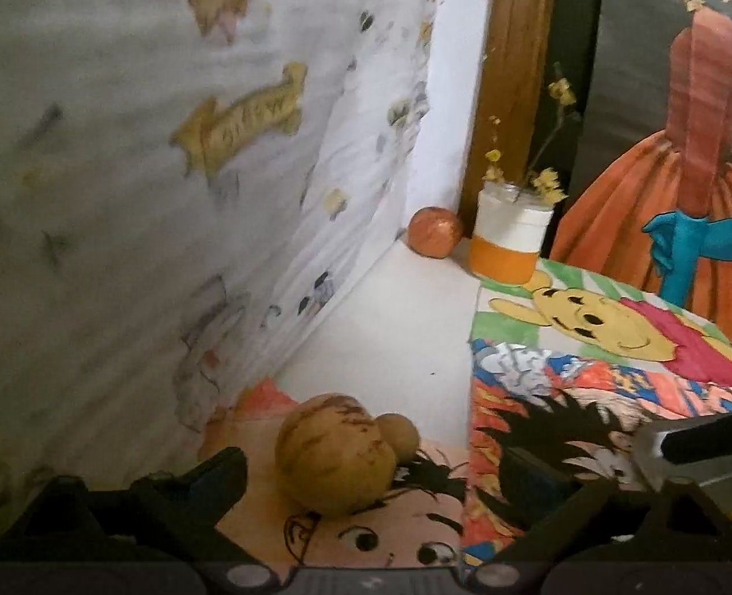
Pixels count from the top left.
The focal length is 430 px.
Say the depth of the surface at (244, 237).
14.4 cm or so.

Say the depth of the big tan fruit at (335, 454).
15.4 cm or so.

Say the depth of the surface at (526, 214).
41.2 cm or so.

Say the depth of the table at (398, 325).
34.2 cm or so.

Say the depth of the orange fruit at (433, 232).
47.7 cm or so.

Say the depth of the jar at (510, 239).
42.9 cm or so.

